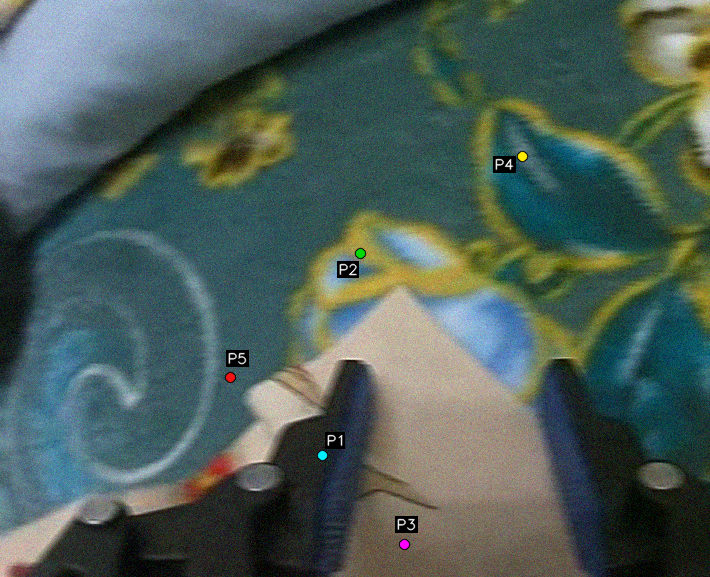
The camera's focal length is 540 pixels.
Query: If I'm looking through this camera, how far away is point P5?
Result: 15.2 cm
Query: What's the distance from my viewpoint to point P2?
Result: 14.7 cm
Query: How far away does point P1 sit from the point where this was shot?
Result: 8.5 cm
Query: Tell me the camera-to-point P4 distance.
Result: 13.7 cm
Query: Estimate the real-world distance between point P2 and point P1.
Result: 7.2 cm
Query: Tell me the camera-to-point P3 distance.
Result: 12.2 cm
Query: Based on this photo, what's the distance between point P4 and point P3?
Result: 10.5 cm
